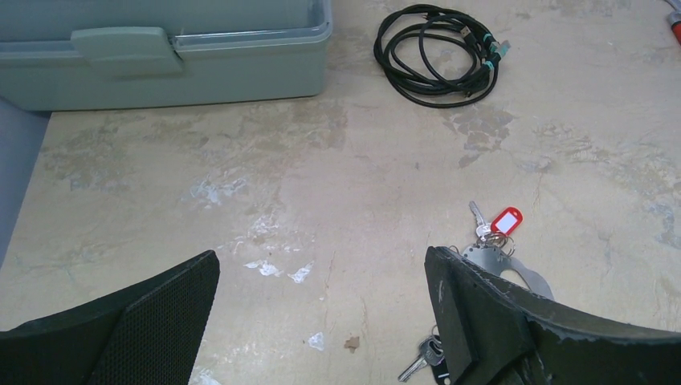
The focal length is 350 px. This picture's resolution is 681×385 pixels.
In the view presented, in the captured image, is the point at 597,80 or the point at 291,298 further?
the point at 597,80

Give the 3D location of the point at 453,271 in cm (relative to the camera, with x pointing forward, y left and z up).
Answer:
(11.6, -3.6, -2.6)

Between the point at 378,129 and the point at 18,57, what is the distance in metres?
0.400

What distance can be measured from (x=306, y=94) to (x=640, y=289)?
1.481 feet

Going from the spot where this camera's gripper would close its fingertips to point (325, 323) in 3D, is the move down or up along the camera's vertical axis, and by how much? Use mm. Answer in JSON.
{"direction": "down", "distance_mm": 107}

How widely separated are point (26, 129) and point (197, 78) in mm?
244

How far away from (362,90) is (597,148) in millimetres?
318

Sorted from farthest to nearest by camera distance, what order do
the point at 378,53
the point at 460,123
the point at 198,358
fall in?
1. the point at 378,53
2. the point at 460,123
3. the point at 198,358

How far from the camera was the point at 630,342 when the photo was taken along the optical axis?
0.045 meters

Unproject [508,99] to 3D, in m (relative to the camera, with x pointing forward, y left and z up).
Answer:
(0.478, -0.227, 0.135)

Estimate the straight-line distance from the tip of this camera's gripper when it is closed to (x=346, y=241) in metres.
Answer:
0.242

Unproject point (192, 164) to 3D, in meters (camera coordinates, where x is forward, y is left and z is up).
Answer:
(0.429, 0.192, 0.039)

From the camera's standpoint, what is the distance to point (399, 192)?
0.415 metres

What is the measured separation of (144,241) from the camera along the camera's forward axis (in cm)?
38.6

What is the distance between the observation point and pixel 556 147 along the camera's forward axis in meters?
0.446

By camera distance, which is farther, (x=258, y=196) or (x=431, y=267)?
(x=258, y=196)

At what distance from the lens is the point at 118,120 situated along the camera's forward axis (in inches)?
17.90

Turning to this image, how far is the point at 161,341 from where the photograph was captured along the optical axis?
93mm

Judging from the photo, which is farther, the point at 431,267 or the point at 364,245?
the point at 364,245

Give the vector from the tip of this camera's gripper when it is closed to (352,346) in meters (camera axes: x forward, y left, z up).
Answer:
(0.195, -0.015, -0.127)

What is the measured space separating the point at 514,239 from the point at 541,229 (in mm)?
37

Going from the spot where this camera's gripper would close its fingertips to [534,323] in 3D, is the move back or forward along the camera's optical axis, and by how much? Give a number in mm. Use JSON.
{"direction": "back", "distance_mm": 77}

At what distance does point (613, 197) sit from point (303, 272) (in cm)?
38.4

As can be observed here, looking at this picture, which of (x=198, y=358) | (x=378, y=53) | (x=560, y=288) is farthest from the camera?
(x=378, y=53)

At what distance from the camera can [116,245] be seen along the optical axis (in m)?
0.383

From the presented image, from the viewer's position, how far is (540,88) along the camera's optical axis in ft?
1.600

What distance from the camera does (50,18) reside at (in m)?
0.339
